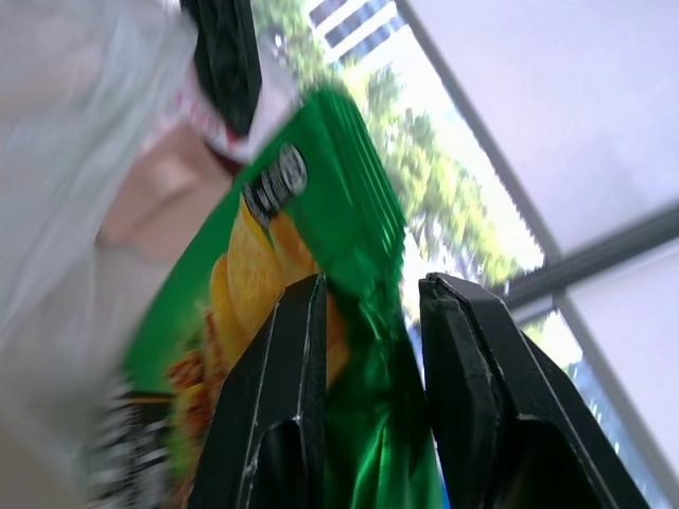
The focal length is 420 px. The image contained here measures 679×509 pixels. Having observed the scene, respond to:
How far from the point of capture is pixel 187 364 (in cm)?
13.8

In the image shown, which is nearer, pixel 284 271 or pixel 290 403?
pixel 290 403

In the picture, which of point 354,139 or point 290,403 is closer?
point 290,403

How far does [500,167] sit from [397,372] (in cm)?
77.1

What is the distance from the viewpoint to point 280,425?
60 mm

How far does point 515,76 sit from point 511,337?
2.690ft

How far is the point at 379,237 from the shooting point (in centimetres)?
9.6

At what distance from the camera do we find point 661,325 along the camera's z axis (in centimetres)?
69.0

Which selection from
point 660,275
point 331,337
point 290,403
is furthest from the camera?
point 660,275

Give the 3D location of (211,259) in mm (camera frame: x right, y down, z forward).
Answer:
(-38, 2, 129)

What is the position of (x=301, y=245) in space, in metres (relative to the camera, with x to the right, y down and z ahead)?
(-0.008, -0.002, 0.106)

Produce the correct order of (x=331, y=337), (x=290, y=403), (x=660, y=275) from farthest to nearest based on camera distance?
(x=660, y=275) → (x=331, y=337) → (x=290, y=403)

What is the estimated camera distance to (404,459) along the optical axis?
0.262ft

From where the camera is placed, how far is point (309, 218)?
0.346ft

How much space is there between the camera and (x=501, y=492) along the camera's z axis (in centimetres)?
6.2

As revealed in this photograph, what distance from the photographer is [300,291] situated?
0.288 feet

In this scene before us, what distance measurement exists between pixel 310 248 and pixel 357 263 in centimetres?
1.4

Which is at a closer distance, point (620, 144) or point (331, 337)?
point (331, 337)

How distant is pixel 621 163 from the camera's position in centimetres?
69.7

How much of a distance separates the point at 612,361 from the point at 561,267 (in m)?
0.181

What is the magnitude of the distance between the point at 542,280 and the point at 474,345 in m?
0.768

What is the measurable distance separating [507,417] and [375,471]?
0.031m

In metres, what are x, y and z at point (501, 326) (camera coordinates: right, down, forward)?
(0.029, 0.012, 0.072)
